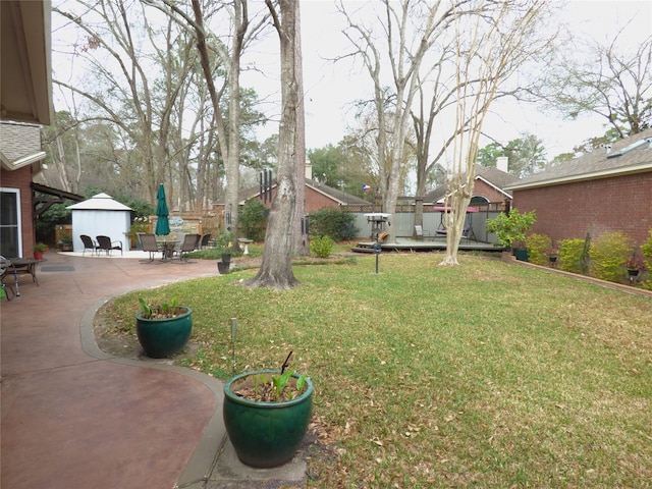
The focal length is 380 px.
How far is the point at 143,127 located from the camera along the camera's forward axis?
2011cm

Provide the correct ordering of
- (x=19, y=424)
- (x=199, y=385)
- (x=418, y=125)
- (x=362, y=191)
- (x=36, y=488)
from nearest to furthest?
(x=36, y=488)
(x=19, y=424)
(x=199, y=385)
(x=418, y=125)
(x=362, y=191)

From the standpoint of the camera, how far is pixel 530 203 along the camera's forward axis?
46.3 feet

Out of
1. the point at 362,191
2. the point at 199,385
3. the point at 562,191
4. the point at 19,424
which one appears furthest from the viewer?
the point at 362,191

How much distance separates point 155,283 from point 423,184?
17.7 metres

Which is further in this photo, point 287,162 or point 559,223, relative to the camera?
point 559,223

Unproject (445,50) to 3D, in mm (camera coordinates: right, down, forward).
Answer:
(5694, -9232, 18094)

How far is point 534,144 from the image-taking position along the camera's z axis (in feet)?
128

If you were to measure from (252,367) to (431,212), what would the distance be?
19888 mm

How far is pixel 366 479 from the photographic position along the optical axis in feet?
7.64

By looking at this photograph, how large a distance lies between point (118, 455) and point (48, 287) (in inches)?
271

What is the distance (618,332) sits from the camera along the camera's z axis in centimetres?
509

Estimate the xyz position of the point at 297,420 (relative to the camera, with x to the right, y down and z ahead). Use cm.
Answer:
(-17, 107, 231)

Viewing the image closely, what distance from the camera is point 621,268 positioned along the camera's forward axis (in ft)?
28.3

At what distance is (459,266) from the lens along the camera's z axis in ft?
35.3

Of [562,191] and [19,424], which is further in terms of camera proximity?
[562,191]

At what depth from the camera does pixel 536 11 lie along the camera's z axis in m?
9.80

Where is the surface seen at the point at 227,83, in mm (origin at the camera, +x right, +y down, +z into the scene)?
(-5432, -8922, 21016)

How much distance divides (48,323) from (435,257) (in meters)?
11.0

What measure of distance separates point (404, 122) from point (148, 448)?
56.9 feet

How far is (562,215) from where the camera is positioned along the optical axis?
12141mm

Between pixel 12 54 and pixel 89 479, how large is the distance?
3.08m

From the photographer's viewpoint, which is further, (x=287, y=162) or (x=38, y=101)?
(x=287, y=162)
